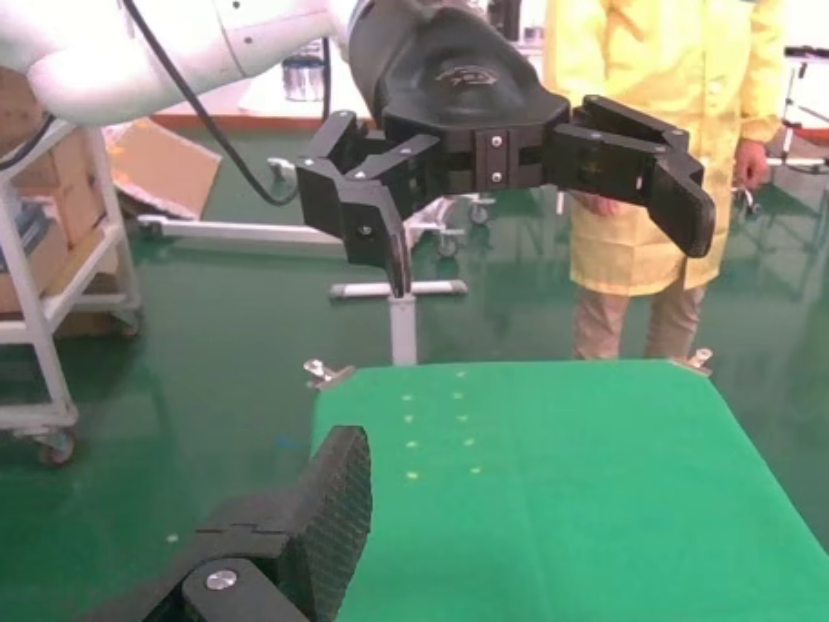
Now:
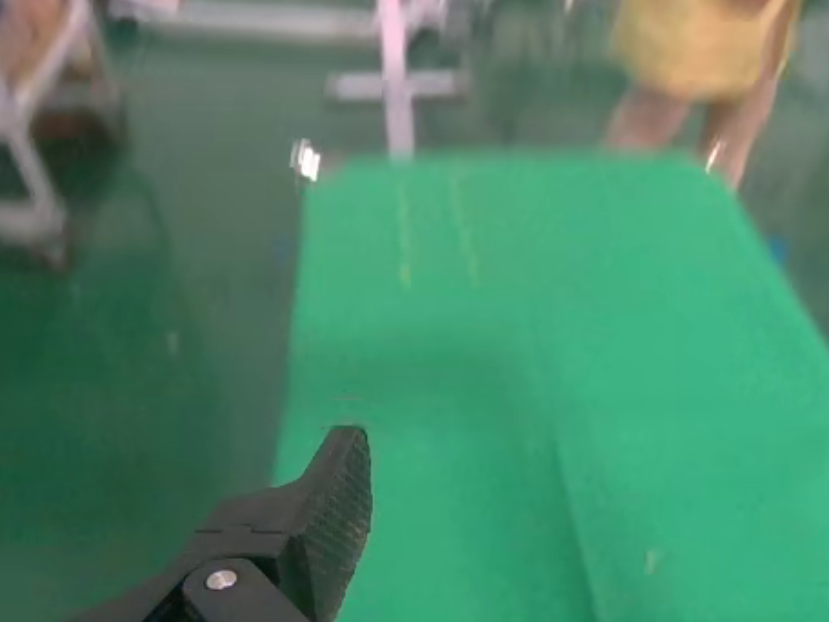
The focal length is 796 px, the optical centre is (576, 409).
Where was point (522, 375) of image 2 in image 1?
[524, 573]
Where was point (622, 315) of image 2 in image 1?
[619, 511]
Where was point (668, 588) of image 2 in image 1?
out of view
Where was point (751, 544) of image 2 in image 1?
out of view
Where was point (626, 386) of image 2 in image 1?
[625, 583]
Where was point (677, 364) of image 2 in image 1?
[674, 560]
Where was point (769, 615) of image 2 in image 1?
out of view
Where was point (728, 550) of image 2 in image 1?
out of view
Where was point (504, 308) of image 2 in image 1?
[505, 506]
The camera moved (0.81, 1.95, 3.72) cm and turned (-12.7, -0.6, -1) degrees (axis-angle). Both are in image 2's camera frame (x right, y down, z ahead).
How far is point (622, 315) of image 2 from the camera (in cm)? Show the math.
In image 1: (619, 511)
Lens distortion: small
Without the rotation = (619, 511) rotated by (12.7, 0.6, 1) degrees = (627, 335)
Shift in y = 335 - 315 = 20 px
Pixels from centre = 335 - 409 = -74 px
Depth = (focal length × move down - pixels from centre × move ahead) / shift = (796 × 1.95 - (-74) × 3.72) / 20 = (1552.2 - (-275.28)) / 20 = 1827.48 / 20 = 91.4 cm
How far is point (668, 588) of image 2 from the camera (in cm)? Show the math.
In image 1: out of view, so can't triangulate
Depth ≈ 66.5 cm
